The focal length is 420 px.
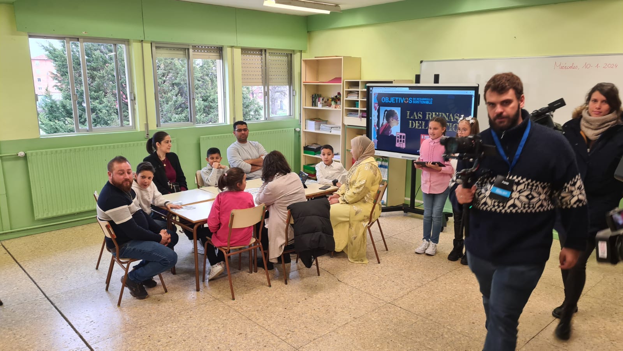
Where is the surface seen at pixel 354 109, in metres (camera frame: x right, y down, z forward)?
(0.66, -1.01, 6.45)

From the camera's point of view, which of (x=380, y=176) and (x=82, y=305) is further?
(x=380, y=176)

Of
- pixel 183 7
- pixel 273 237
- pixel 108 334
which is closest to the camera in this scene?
pixel 108 334

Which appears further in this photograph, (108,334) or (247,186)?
(247,186)

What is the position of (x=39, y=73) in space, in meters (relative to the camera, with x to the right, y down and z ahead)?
(-3.30, -1.23, 5.11)

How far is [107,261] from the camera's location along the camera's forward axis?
14.1ft

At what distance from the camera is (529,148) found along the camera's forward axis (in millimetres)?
1845

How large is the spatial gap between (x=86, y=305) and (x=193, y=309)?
0.88 meters

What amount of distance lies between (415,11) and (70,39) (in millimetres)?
4516

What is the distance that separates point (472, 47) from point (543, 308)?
3401mm

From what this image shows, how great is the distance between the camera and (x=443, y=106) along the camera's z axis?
5023 millimetres

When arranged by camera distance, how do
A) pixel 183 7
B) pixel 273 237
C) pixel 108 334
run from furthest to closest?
pixel 183 7 → pixel 273 237 → pixel 108 334

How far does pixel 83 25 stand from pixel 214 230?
3444 mm

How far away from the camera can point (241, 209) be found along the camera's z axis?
343cm

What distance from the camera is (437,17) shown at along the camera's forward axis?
5660mm

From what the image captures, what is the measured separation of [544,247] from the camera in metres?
1.86

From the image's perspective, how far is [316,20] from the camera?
7.28m

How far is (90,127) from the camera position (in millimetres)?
5508

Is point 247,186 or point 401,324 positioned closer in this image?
point 401,324

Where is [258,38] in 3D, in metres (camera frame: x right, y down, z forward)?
(-0.87, -2.23, 6.86)

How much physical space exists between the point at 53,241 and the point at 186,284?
2.19 meters

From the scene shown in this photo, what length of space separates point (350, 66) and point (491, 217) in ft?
16.6

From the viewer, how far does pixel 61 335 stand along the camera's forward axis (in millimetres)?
2971
